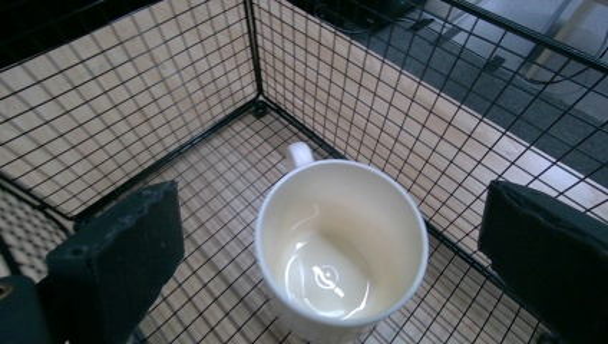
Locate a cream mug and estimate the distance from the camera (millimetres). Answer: x=342, y=248, 233mm
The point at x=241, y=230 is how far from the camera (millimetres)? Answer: 248mm
